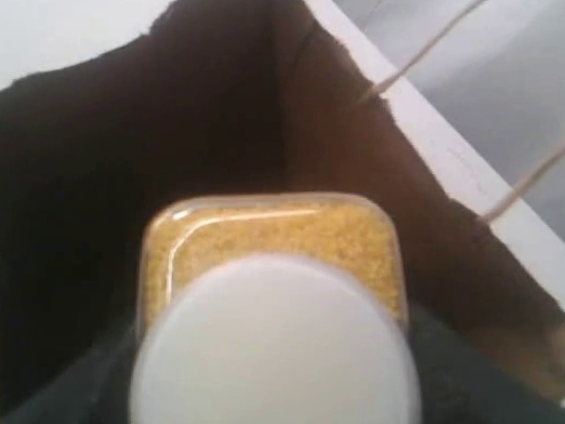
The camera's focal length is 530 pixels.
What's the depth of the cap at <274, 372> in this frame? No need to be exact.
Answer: 7 cm
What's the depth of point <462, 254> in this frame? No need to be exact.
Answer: 21 cm
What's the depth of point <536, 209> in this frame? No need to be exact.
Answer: 69 cm
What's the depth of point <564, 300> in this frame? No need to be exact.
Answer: 56 cm
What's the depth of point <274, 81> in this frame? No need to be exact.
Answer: 25 cm
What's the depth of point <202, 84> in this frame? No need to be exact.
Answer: 24 cm
